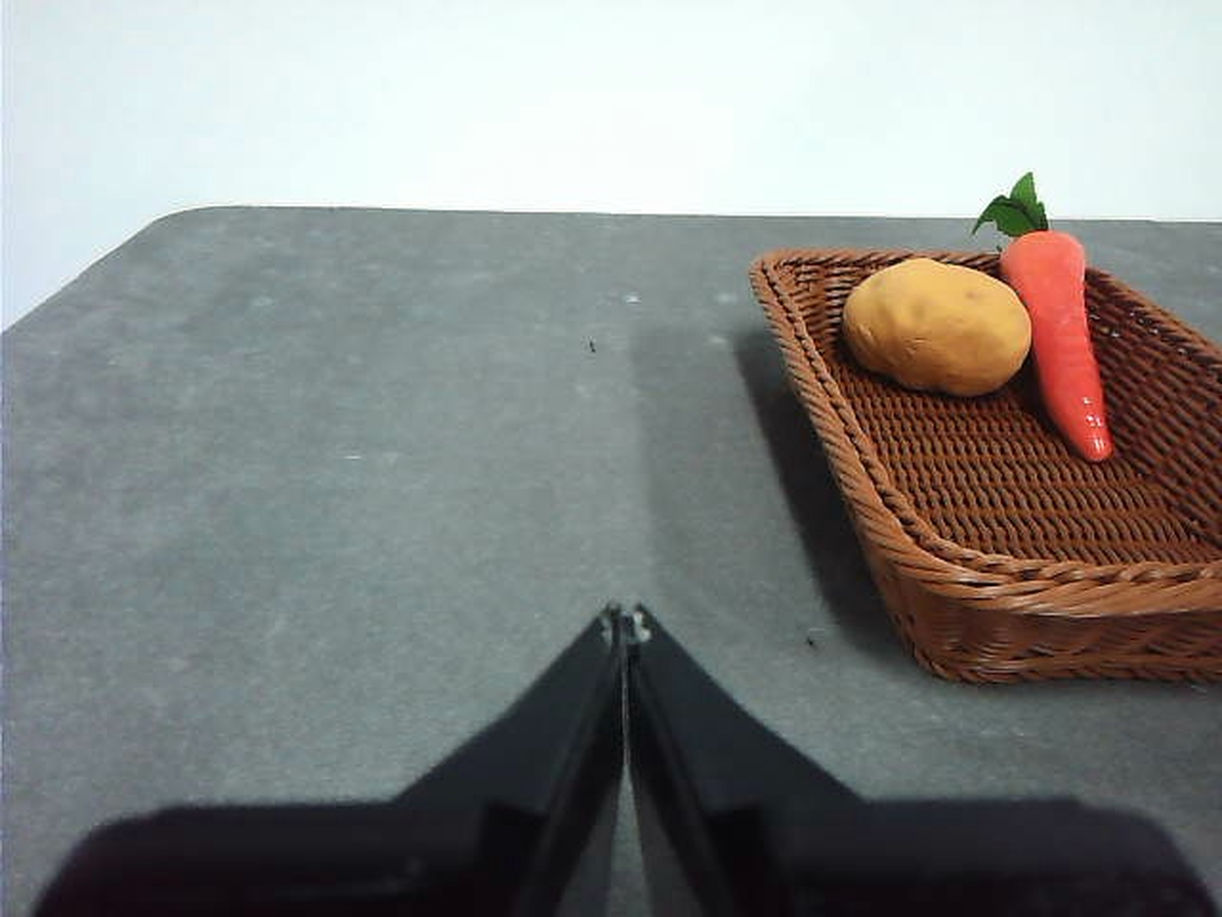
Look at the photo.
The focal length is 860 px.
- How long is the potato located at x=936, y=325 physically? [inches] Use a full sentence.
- The actual length of the potato located at x=936, y=325 is close to 3.4 inches.
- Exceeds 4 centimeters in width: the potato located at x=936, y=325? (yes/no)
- yes
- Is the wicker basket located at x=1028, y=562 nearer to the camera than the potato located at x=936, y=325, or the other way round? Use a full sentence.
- Weighing the potato located at x=936, y=325 against the wicker basket located at x=1028, y=562 for camera distance, the nearer is the wicker basket.
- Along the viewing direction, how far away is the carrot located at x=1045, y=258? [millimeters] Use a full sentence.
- The range from the camera to the carrot located at x=1045, y=258 is 444 millimeters.
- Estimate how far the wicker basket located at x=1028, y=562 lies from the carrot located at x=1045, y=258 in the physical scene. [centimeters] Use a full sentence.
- The distance of the carrot located at x=1045, y=258 from the wicker basket located at x=1028, y=562 is about 25.7 centimeters.
